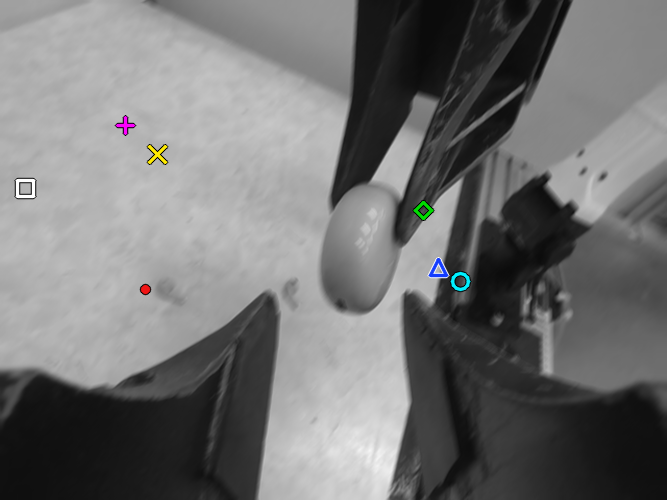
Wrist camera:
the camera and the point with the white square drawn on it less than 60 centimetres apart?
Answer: yes
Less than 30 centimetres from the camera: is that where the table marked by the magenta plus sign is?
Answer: no
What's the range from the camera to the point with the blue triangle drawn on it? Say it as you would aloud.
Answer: fifty-four centimetres
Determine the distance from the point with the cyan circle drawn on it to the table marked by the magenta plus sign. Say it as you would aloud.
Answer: forty-nine centimetres
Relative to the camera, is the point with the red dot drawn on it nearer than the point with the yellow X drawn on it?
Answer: yes
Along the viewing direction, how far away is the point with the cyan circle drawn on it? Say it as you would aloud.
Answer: fifty-five centimetres
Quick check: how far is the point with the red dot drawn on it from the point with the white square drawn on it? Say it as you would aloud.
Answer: eighteen centimetres
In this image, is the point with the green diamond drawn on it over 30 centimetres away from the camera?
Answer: no
